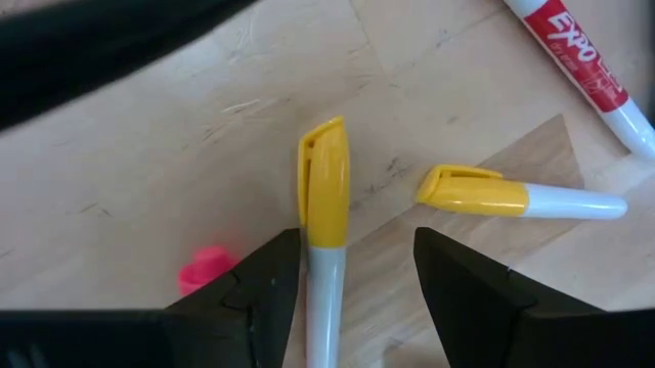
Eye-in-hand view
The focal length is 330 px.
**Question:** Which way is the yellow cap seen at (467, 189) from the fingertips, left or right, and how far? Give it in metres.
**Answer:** right by 0.034

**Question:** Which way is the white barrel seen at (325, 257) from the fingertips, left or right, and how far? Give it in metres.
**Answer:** left by 0.011

